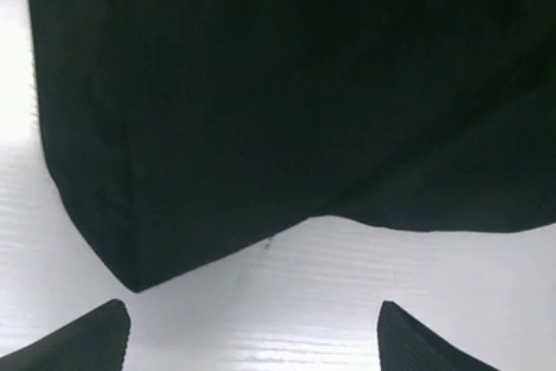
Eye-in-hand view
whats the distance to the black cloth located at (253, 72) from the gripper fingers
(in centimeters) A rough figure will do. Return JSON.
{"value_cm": 15}
